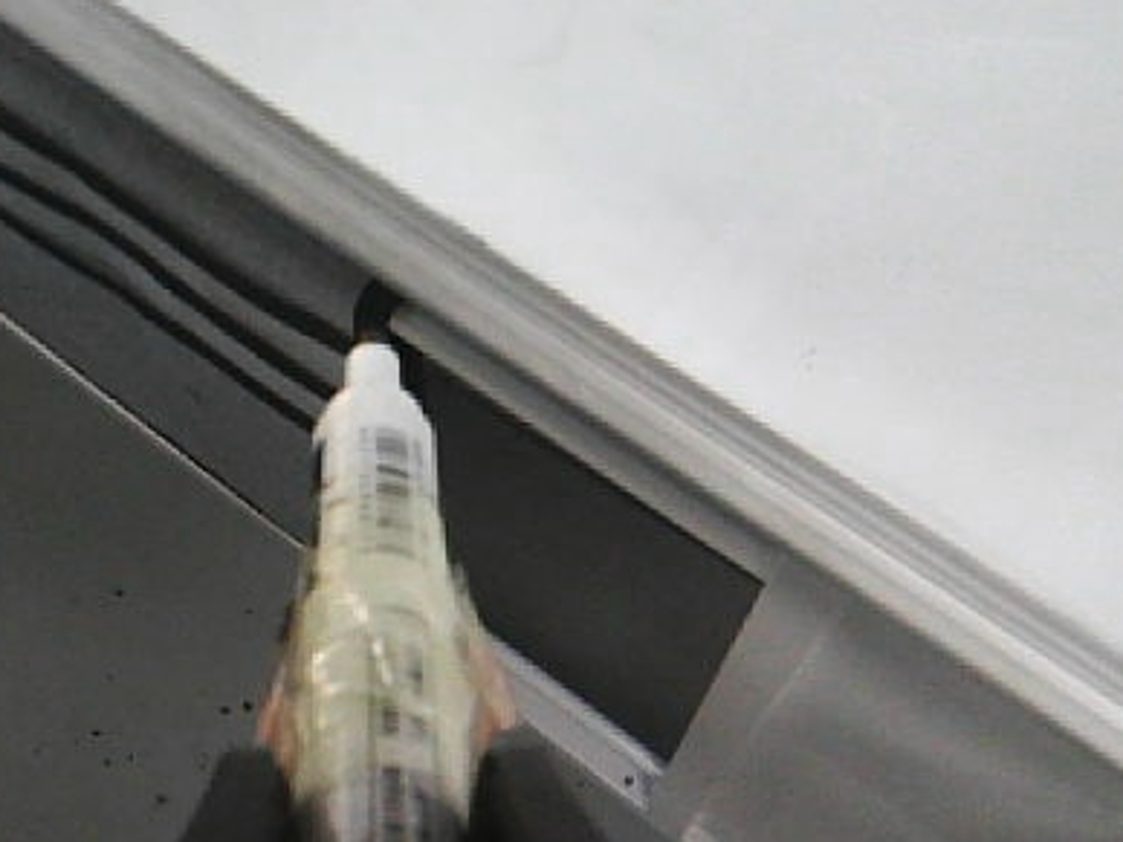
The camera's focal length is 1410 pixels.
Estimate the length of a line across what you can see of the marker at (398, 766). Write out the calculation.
Actual span ≈ 1.5 cm
Endpoints: (285, 766), (476, 766)
Apparent span = 476 - 285 = 191 px
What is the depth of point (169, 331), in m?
0.558
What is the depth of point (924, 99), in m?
0.235
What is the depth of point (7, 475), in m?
1.226
